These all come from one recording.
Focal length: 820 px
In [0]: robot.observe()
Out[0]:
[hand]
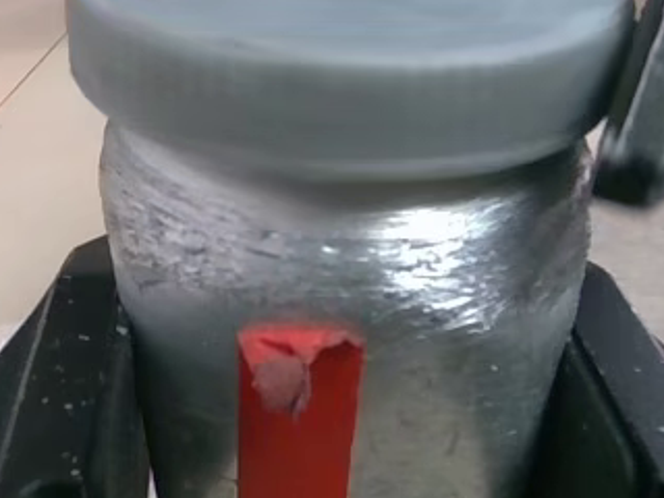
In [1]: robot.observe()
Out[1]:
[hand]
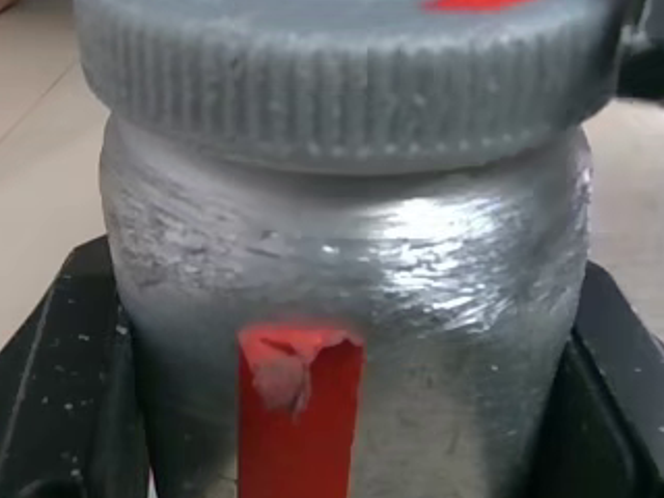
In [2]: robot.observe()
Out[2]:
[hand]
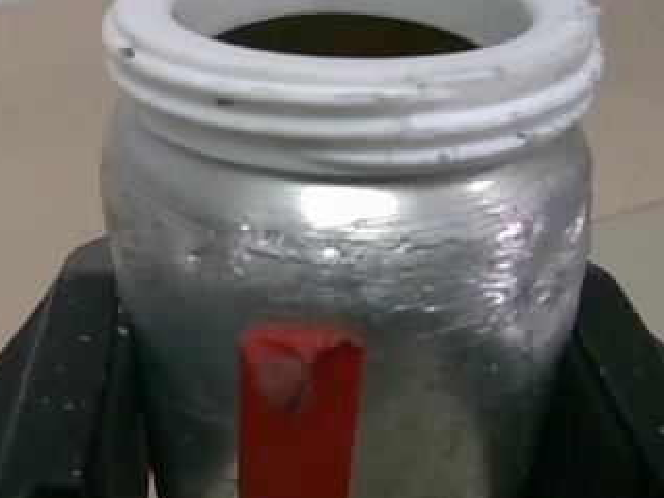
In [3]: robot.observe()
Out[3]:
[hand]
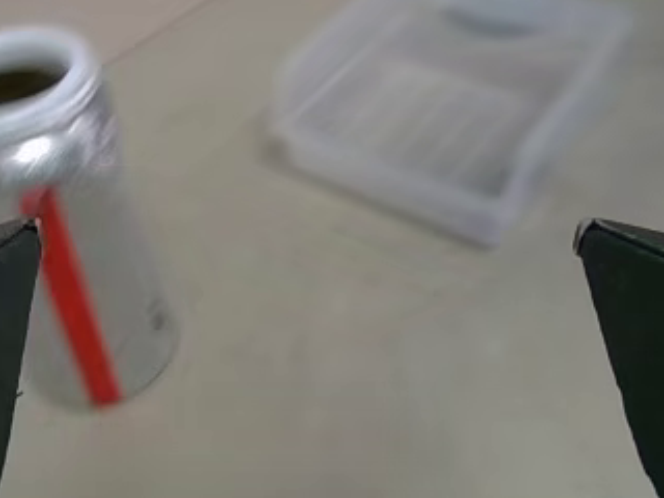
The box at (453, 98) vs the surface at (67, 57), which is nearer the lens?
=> the surface at (67, 57)
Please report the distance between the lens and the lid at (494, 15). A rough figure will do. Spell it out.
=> thirty-six centimetres
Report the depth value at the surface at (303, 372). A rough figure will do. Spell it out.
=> twenty-four centimetres
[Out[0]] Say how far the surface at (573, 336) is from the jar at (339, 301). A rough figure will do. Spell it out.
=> three centimetres
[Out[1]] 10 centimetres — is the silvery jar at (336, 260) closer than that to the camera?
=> yes
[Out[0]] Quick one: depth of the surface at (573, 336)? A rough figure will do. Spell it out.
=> eight centimetres
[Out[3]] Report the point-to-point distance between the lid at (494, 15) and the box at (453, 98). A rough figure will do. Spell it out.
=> six centimetres
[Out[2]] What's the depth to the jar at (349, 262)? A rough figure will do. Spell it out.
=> six centimetres
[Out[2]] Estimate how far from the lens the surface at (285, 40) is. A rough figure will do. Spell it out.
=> eight centimetres
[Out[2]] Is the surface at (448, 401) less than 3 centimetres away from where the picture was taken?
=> no
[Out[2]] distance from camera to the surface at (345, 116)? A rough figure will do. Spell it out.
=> six centimetres
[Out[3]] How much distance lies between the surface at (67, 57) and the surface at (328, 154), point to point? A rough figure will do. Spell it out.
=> twelve centimetres
